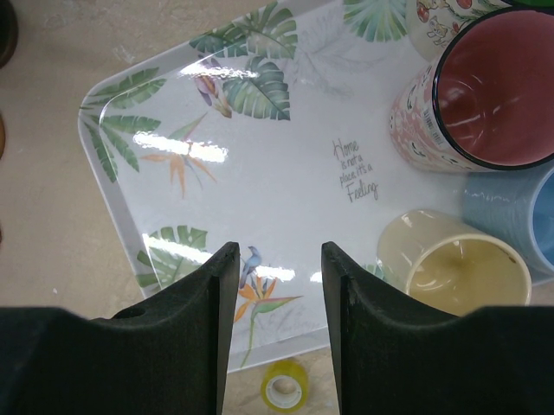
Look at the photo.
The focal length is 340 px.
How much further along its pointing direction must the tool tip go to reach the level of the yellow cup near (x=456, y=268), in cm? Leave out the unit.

6.6

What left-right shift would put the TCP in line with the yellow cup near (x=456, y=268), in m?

0.154 right

